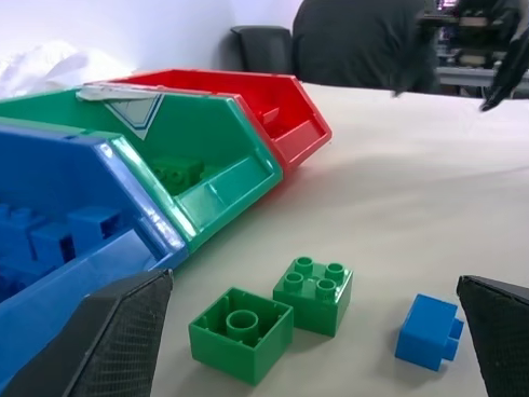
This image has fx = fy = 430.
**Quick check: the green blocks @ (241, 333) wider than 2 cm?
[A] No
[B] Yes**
[B]

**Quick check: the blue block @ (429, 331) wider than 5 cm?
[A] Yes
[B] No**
[B]

